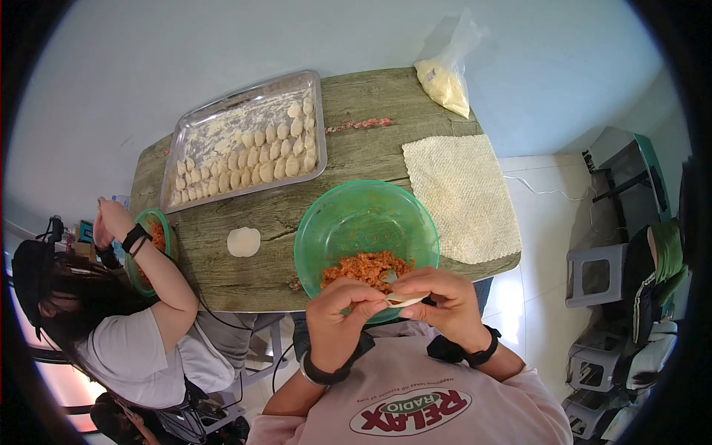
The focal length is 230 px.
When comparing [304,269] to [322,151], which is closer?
[304,269]

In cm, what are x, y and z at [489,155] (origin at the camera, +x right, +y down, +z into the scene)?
(32.8, -13.9, 45.5)

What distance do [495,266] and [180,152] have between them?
0.891 meters

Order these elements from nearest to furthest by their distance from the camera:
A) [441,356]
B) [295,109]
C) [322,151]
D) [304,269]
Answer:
[441,356] < [304,269] < [322,151] < [295,109]

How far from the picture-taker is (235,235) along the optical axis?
46.9 centimetres

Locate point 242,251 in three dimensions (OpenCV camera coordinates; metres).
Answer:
(-0.241, 0.084, 0.459)

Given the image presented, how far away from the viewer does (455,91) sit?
472 mm

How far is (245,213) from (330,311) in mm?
359

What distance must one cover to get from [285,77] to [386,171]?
380mm

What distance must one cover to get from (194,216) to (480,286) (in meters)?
0.790

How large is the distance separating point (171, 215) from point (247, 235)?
0.301 metres

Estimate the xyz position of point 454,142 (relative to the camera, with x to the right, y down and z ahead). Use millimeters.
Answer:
(238, -165, 471)

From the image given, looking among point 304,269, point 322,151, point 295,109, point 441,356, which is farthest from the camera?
point 295,109

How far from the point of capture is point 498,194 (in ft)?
1.406

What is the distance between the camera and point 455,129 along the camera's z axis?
48.4 centimetres

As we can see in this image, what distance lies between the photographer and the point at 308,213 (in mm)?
384

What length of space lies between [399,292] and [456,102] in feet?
1.609

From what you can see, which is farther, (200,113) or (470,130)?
(200,113)

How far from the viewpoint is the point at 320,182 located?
48.2 cm

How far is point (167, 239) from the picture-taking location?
1.352 feet

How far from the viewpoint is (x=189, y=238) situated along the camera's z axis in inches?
19.13

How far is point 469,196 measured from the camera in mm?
433
